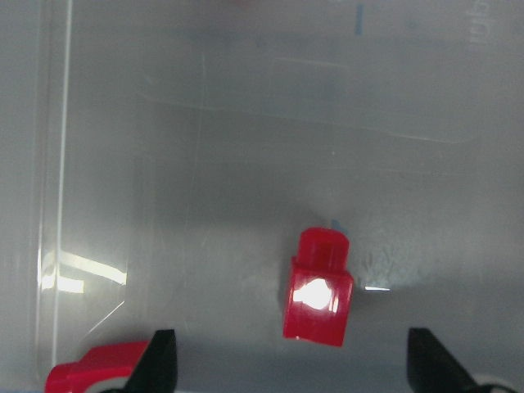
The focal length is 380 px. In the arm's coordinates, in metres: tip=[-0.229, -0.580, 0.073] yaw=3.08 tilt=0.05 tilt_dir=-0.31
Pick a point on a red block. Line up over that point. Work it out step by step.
Red block: pixel (321, 282)
Spot straight below the gripper: (291, 303)
Offset right in the picture: about 0.015 m
Offset up in the picture: about 0.011 m
Picture right, in the arm's axes = (cos(yaw), sin(yaw)) = (cos(3.08), sin(3.08)) = (-0.998, 0.062)
Picture up, in the arm's axes = (-sin(yaw), cos(yaw)) = (-0.062, -0.998)
Move = offset right * picture right + offset up * picture up = 0.015 * (-0.998, 0.062) + 0.011 * (-0.062, -0.998) = (-0.016, -0.010) m
Goal = tip + move = (-0.229, -0.580) + (-0.016, -0.010) = (-0.245, -0.590) m
Distance to move = sqrt((-0.016)^2 + (-0.010)^2) = 0.019 m
Lined up to begin with (within 0.02 m)? 0.019 < 0.02, so yes
